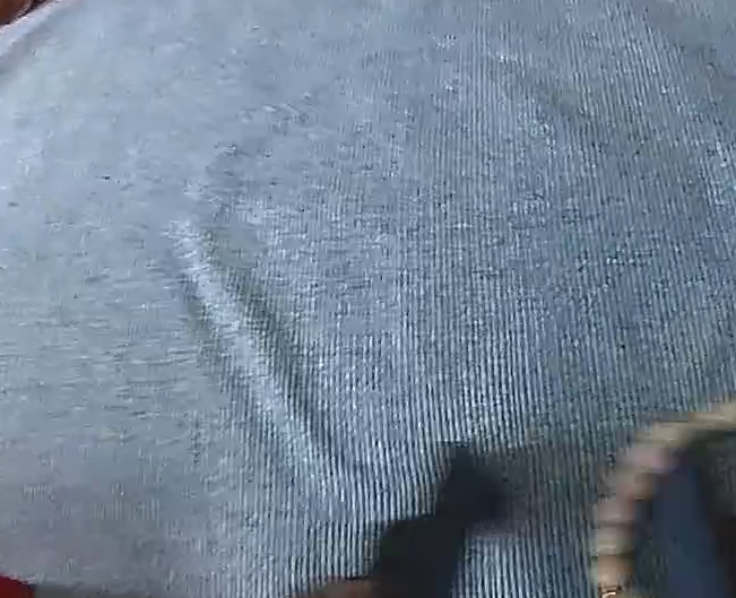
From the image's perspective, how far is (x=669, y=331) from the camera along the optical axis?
0.124 m

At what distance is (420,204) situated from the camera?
0.156 m

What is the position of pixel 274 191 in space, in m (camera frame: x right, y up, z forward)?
(-0.024, 0.026, 0.171)

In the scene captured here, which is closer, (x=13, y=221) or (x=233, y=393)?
(x=233, y=393)

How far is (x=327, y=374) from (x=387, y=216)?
39mm

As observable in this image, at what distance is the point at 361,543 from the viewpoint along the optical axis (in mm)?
125

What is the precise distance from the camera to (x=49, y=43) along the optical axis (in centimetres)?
25.6

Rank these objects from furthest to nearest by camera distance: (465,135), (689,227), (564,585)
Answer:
(465,135), (689,227), (564,585)

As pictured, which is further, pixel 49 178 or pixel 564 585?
pixel 49 178

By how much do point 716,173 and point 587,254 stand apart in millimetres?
36

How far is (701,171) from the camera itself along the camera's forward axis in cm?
13.8

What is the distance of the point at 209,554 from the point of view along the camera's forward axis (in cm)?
13.3

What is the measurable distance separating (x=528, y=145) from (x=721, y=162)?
0.045 meters

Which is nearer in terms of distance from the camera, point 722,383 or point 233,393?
point 722,383

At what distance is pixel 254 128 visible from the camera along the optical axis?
0.186 meters

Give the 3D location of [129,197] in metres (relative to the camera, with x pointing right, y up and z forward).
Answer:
(-0.069, 0.027, 0.188)

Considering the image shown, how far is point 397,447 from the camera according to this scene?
0.430 ft

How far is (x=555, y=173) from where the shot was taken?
14.9 centimetres

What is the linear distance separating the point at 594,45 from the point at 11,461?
18.5 cm

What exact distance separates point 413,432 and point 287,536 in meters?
0.033

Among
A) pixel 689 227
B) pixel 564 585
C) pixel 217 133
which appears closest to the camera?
pixel 564 585

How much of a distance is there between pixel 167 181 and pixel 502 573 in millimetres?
133

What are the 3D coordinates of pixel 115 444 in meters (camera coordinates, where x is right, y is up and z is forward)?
(-0.060, -0.033, 0.152)
